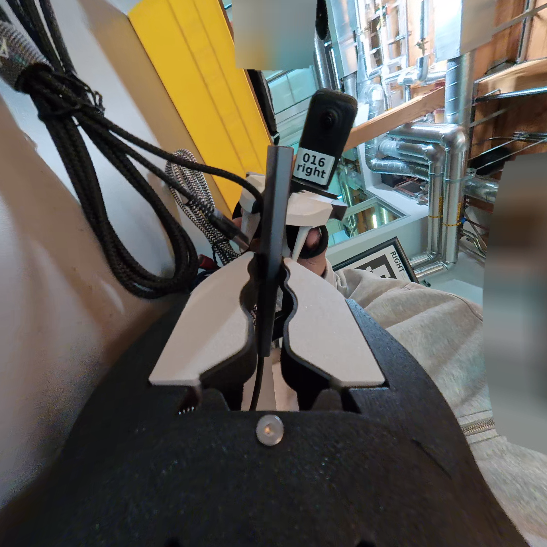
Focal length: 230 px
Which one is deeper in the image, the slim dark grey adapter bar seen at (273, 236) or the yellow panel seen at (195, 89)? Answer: the yellow panel
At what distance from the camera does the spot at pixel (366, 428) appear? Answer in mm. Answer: 50 mm
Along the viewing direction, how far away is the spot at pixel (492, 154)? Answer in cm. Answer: 254 cm
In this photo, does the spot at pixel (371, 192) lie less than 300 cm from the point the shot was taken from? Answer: no
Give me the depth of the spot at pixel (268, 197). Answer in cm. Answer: 11 cm
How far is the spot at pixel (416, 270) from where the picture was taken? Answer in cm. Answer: 323 cm
